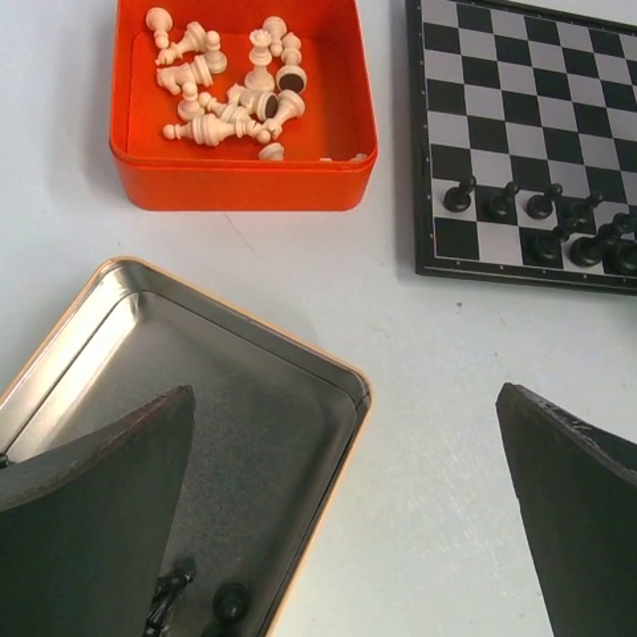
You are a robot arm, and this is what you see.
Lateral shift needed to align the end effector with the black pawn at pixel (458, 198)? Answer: 8.5 cm right
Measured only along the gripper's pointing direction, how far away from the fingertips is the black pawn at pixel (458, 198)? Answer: about 24.9 cm
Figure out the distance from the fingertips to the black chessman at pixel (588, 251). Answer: about 32.2 cm
